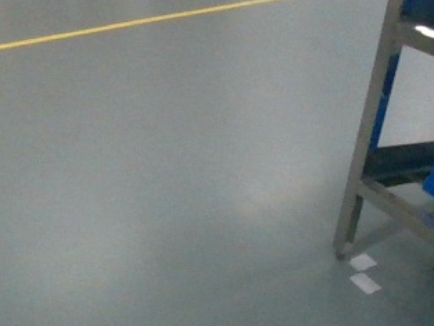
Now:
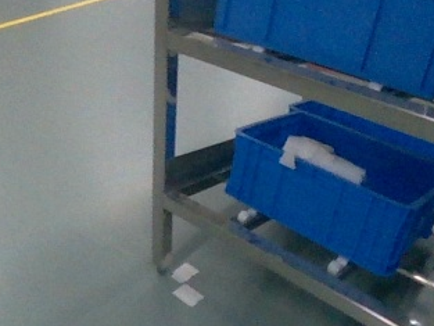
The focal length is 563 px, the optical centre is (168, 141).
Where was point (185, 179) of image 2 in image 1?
[381, 171]
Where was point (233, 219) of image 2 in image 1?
[430, 216]
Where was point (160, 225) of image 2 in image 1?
[348, 210]
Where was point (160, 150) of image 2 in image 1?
[364, 138]
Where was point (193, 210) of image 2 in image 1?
[389, 199]
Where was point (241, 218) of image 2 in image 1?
out of view
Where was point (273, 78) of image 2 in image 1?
out of view
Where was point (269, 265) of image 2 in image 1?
out of view
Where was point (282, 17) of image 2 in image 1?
out of view
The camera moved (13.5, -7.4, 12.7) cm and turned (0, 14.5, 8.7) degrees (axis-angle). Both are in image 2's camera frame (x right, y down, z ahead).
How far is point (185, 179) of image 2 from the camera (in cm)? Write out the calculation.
In image 1: (381, 171)
Lens distortion: small
Without the rotation = (381, 171) rotated by (0, -14.5, -8.7) degrees = (232, 149)
Shift in x = 232 - 185 = 47 px
Pixels from centre = 232 - 168 = 64 px
Depth = (focal length * move right - pixels from centre * move ahead) / shift = (563 * 13.5 - 64 * 12.7) / 47 = (7600.5 - 812.8) / 47 = 6787.7 / 47 = 144.4 cm
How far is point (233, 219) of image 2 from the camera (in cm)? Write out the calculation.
In image 1: (430, 216)
Lens distortion: small
Without the rotation = (430, 216) rotated by (0, -14.5, -8.7) degrees = (280, 183)
Shift in x = 280 - 233 = 47 px
Pixels from centre = 280 - 168 = 112 px
Depth = (focal length * move right - pixels from centre * move ahead) / shift = (563 * 13.5 - 112 * 12.7) / 47 = (7600.5 - 1422.4) / 47 = 6178.1 / 47 = 131.4 cm
